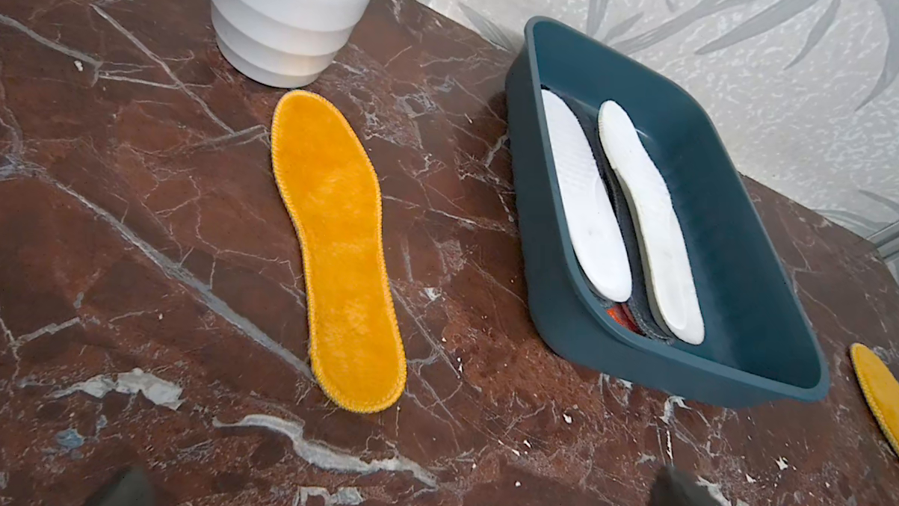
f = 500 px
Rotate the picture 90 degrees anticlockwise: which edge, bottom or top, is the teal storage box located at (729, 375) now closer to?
Top

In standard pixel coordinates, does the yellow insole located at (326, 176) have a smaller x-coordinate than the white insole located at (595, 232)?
Yes

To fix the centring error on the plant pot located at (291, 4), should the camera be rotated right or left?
Left

